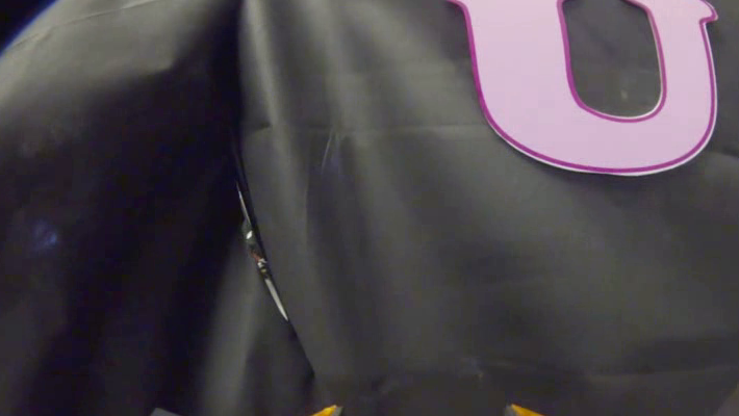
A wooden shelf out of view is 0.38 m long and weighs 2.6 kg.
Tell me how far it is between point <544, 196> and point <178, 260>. 0.346 m
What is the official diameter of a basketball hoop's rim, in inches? A basketball hoop's rim is 18 inches in diameter.
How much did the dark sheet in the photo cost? The photo can't tell.
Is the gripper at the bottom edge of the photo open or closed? The gripper is open, with its two tips apart.
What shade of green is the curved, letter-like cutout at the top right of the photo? It's pink, not green.
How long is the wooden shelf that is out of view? The wooden shelf is 0.38 m long.
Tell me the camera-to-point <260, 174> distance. 0.331 m
